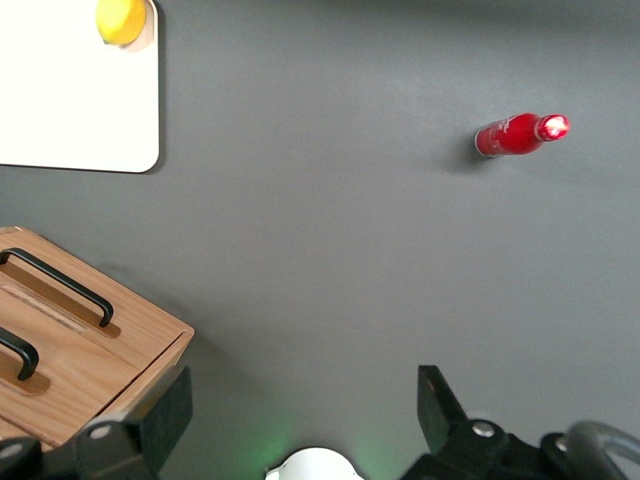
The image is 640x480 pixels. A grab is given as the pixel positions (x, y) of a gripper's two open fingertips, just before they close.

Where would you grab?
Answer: [[531, 110], [538, 153]]

